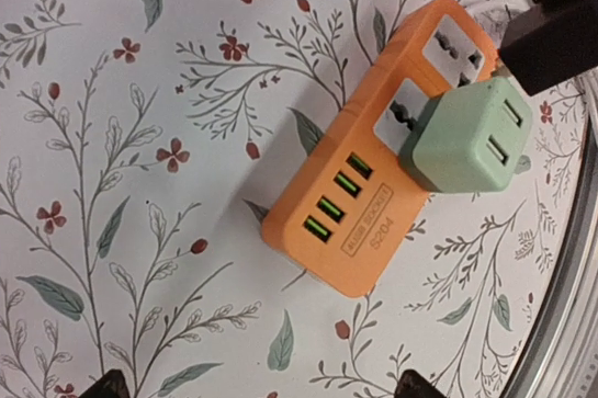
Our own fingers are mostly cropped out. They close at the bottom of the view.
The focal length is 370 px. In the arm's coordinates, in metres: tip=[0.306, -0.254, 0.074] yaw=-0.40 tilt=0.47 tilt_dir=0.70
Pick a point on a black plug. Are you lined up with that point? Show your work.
Black plug: at (555, 42)
Spot straight below the gripper: (224, 312)
Error right in the image ≈ 0.112 m
Error up in the image ≈ 0.115 m
Image right, in the arm's axes = (cos(yaw), sin(yaw)) = (cos(-0.40), sin(-0.40)) = (0.921, -0.389)
Image up, in the arm's axes = (-sin(yaw), cos(yaw)) = (0.389, 0.921)
Move = error right × image right + error up × image up = 0.112 × (0.921, -0.389) + 0.115 × (0.389, 0.921) = (0.148, 0.062) m
Goal = tip + move = (0.306, -0.254) + (0.148, 0.062) = (0.454, -0.192) m
Length of the move = √(0.148² + 0.062²) = 0.160 m
Lined up (within 0.02 m)? 0.160 ≥ 0.02, so no
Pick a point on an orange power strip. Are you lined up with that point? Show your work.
Orange power strip: at (348, 207)
Spot straight below the gripper: (224, 312)
Error right in the image ≈ 0.045 m
Error up in the image ≈ 0.050 m
Image right, in the arm's axes = (cos(yaw), sin(yaw)) = (cos(-0.40), sin(-0.40)) = (0.921, -0.389)
Image up, in the arm's axes = (-sin(yaw), cos(yaw)) = (0.389, 0.921)
Move = error right × image right + error up × image up = 0.045 × (0.921, -0.389) + 0.050 × (0.389, 0.921) = (0.061, 0.029) m
Goal = tip + move = (0.306, -0.254) + (0.061, 0.029) = (0.367, -0.225) m
Length of the move = √(0.061² + 0.029²) = 0.068 m
Lined up (within 0.02 m)? 0.068 ≥ 0.02, so no
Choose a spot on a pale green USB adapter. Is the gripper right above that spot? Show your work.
Pale green USB adapter: at (465, 144)
Spot straight below the gripper: (224, 312)
Error right in the image ≈ 0.070 m
Error up in the image ≈ 0.072 m
Image right, in the arm's axes = (cos(yaw), sin(yaw)) = (cos(-0.40), sin(-0.40)) = (0.921, -0.389)
Image up, in the arm's axes = (-sin(yaw), cos(yaw)) = (0.389, 0.921)
Move = error right × image right + error up × image up = 0.070 × (0.921, -0.389) + 0.072 × (0.389, 0.921) = (0.092, 0.039) m
Goal = tip + move = (0.306, -0.254) + (0.092, 0.039) = (0.398, -0.215) m
Length of the move = √(0.092² + 0.039²) = 0.100 m
Lined up (within 0.02 m)? 0.100 ≥ 0.02, so no
